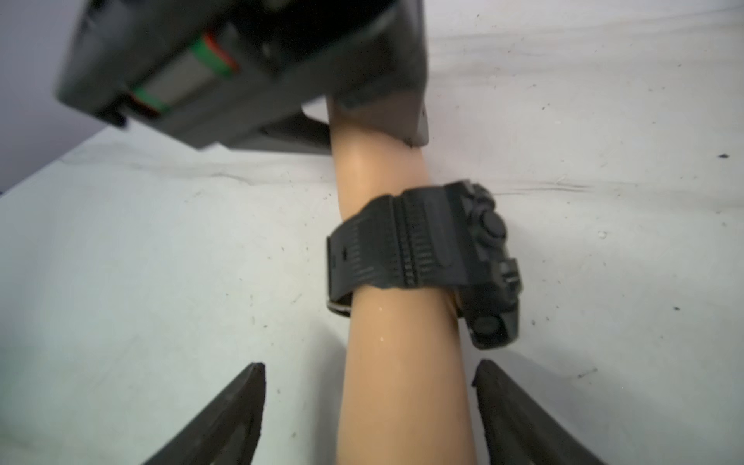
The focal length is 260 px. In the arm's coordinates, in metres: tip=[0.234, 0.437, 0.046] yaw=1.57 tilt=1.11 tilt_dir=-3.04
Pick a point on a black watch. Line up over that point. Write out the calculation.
Black watch: at (424, 238)
Where the gripper would land: (369, 376)
Offset right in the image ≈ 0.024 m
Offset up in the image ≈ 0.027 m
Image right, in the arm's axes = (cos(yaw), sin(yaw)) = (cos(1.57), sin(1.57)) = (0.001, 1.000)
Image up, in the arm's axes = (-sin(yaw), cos(yaw)) = (-1.000, 0.001)
Move = offset right · image right + offset up · image up = 0.024 · (0.001, 1.000) + 0.027 · (-1.000, 0.001) = (-0.027, 0.024) m
Goal = tip + move = (0.234, 0.437) + (-0.027, 0.024) = (0.207, 0.461) m
Distance to move = √((-0.027)² + 0.024²) = 0.036 m
Lined up before the move (within 0.02 m)? 0.036 ≥ 0.02, so no
